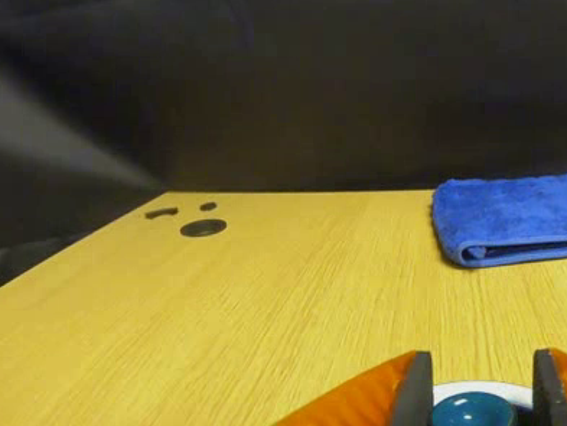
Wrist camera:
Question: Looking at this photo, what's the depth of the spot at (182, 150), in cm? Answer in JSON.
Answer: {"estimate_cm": 67.5}

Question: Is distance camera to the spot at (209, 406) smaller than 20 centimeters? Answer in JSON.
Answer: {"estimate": false}

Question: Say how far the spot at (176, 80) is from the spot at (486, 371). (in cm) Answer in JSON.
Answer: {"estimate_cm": 55.2}

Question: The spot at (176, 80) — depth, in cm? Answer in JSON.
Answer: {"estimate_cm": 61.4}

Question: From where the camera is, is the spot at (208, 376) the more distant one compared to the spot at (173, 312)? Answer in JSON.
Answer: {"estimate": false}

